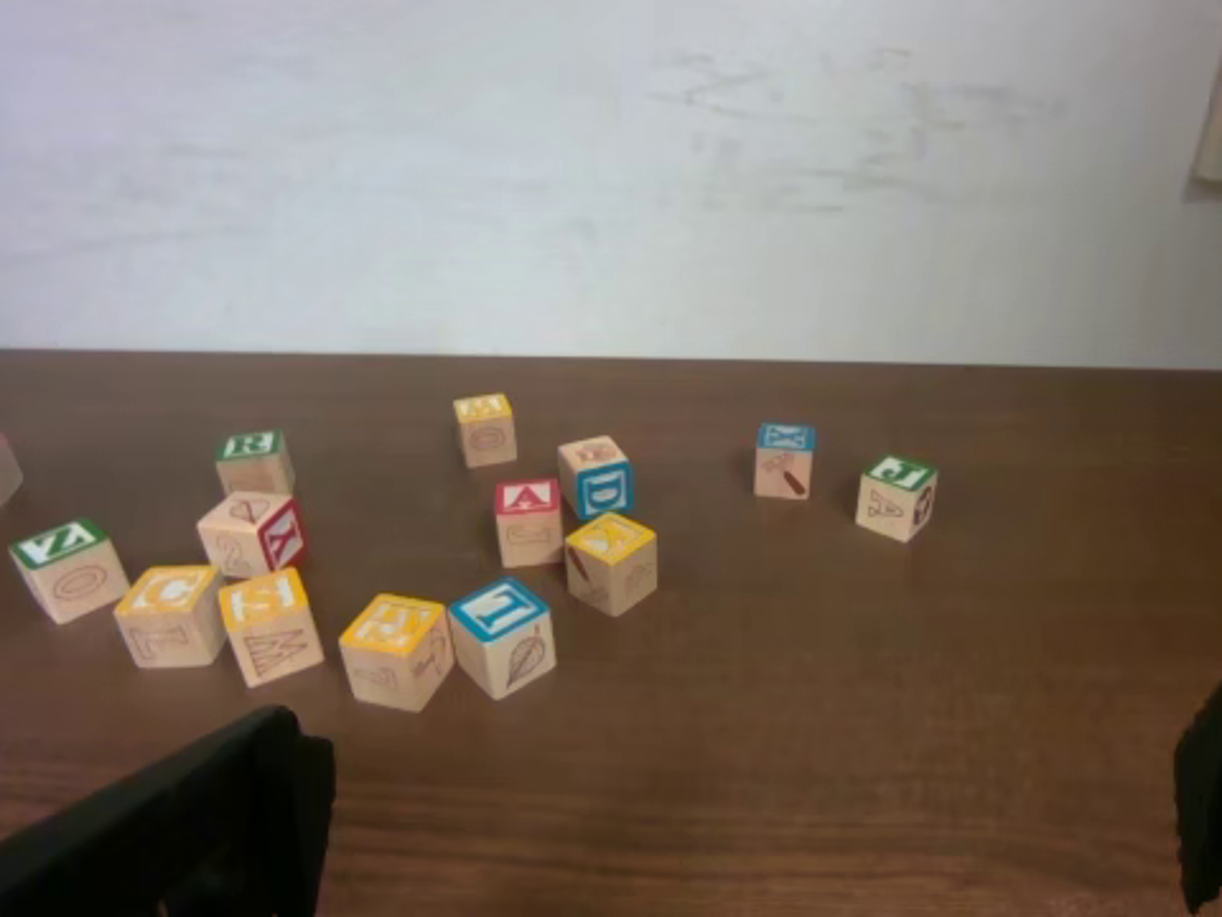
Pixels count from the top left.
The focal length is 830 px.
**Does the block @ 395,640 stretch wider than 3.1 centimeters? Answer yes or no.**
yes

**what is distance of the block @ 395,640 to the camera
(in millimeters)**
approximately 314 millimeters

